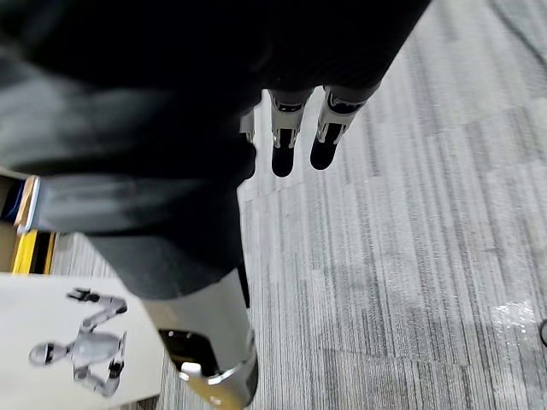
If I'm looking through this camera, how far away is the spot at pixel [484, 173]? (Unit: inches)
19 inches
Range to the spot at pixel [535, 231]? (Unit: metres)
0.42 metres
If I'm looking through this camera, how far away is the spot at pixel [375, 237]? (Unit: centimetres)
57 centimetres
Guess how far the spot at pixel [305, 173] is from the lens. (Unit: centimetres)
73 centimetres
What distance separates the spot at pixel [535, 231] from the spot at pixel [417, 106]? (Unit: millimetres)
321 millimetres
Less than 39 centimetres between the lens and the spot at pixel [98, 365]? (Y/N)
N
